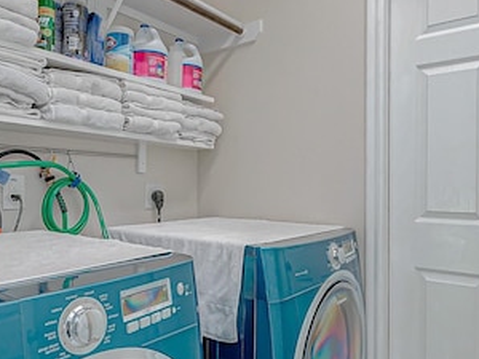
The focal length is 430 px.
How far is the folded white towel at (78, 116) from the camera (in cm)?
146.0
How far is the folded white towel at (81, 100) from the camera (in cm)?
147.5
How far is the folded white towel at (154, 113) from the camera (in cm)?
175.2
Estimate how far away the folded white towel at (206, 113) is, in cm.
205.1
